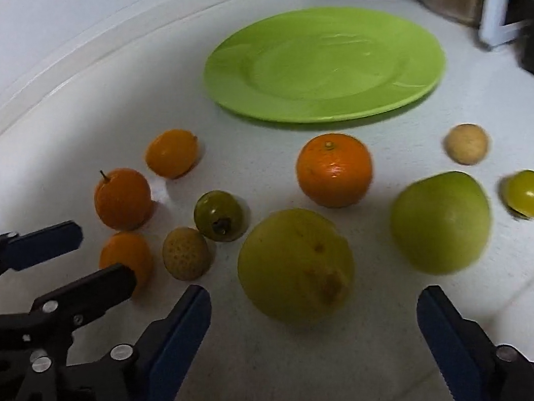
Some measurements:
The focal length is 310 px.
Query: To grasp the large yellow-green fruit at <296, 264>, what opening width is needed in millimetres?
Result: 45 mm
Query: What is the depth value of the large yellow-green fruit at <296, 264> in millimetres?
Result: 112 mm
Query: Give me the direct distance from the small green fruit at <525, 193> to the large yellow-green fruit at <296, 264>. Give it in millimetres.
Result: 134 mm
